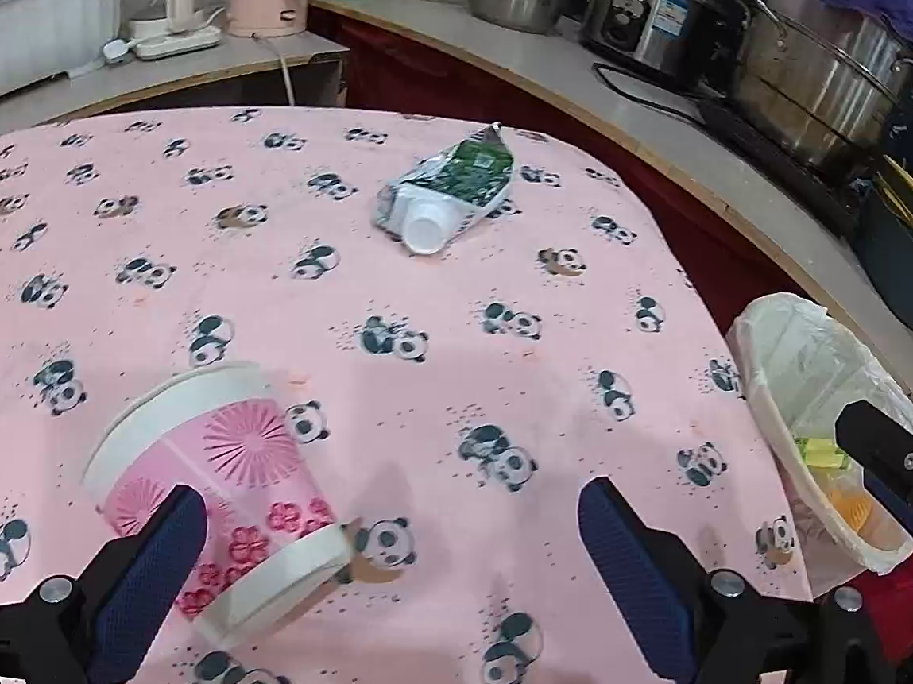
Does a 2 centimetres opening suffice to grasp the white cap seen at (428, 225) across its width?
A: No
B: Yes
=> A
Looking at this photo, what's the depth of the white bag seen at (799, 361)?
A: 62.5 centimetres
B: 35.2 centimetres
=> B
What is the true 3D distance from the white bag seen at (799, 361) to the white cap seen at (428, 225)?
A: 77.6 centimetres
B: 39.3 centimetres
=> B
